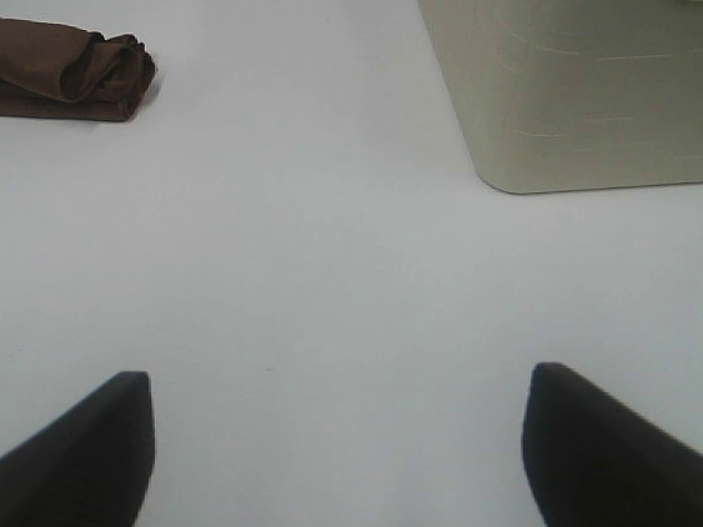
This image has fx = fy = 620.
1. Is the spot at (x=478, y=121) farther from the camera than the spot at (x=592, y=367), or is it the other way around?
The spot at (x=478, y=121)
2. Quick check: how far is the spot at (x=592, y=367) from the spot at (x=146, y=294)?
29.1cm
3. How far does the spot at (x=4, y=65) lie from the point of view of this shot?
48.3cm
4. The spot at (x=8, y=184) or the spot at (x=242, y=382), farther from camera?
The spot at (x=8, y=184)
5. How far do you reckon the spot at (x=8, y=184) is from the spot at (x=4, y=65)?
9.6cm
